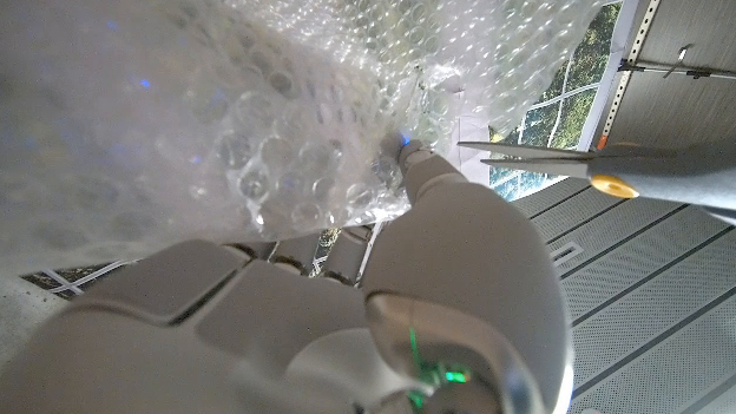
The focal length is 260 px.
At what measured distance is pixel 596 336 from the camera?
1.172 metres

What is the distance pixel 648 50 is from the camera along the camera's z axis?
4.685 ft

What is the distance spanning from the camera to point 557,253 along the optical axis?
1.470 metres

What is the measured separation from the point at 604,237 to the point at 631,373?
25.88 inches

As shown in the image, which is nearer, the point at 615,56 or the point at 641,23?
the point at 615,56

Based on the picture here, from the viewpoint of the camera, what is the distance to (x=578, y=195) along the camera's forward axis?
67.00 inches

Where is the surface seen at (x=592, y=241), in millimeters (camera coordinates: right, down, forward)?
(1271, 179, 1458)

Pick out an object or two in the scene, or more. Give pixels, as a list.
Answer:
- bubble wrap (225, 135)
- scissors (544, 153)

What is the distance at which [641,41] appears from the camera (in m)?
1.441

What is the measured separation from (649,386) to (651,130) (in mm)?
1321

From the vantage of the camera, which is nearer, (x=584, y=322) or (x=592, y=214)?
(x=584, y=322)

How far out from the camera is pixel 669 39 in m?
1.345

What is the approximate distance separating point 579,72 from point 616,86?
1.320 meters

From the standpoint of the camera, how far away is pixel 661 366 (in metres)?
1.067

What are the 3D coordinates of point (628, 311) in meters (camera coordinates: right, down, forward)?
(1.225, 0.457, 1.204)

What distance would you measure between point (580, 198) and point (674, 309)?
0.699 metres

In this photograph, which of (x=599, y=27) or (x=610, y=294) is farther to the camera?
(x=610, y=294)

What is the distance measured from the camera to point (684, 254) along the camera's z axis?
4.193 ft
